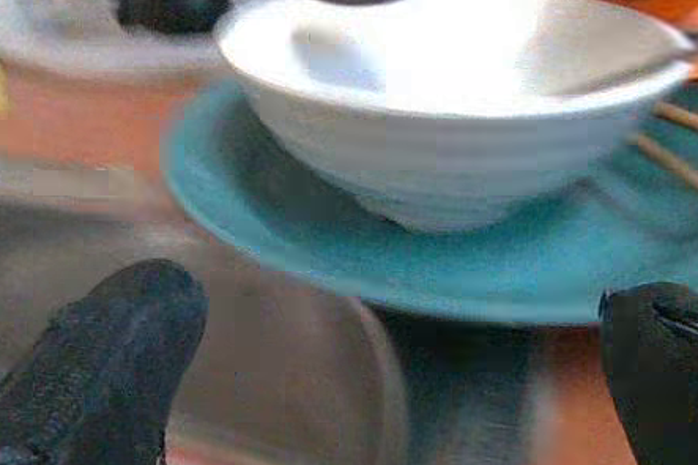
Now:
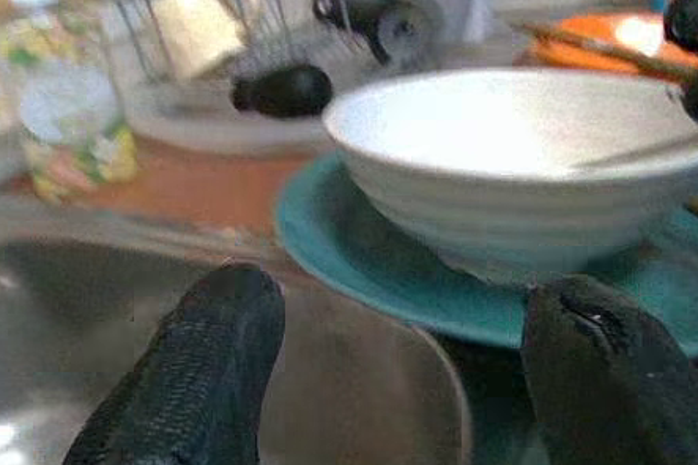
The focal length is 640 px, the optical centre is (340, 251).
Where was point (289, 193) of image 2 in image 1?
[182, 129]
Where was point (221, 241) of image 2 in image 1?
[104, 187]
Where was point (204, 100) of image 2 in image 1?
[80, 16]
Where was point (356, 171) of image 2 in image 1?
[261, 104]
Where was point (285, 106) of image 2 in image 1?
[178, 24]
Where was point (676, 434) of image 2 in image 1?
on the gripper
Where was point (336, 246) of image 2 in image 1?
[240, 193]
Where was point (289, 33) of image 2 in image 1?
out of view
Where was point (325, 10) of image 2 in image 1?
out of view
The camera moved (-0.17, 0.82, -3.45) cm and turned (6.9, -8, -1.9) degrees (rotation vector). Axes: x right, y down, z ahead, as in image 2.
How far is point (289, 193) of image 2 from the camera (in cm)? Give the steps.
In image 1: (182, 129)
Lens distortion: small
Corrected for the turn = (182, 129) rotated by (-6.9, 8, 1.9) degrees = (279, 206)
Disparity in y = 206 - 193 = 13 px
Pixels from centre = 206 - 251 = -45 px
Depth = (focal length · move down - pixels from centre · move ahead) / disparity = (640 · 0.82 - (-45) · (-3.45)) / 13 = (524.8 - 155.25) / 13 = 369.55 / 13 = 28.4 cm
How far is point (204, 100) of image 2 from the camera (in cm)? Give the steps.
In image 1: (80, 16)
Lens distortion: small
Corrected for the turn = (80, 16) rotated by (-6.9, 8, 1.9) degrees = (192, 102)
Disparity in x = 192 - 204 = -12 px
Pixels from centre = 192 - 340 = -148 px
Depth = (focal length · move right - pixels from centre · move ahead) / disparity = (640 · (-0.17) - (-148) · (-3.45)) / (-12) = (-108.8 - 510.6) / (-12) = -619.4 / (-12) = 51.6 cm
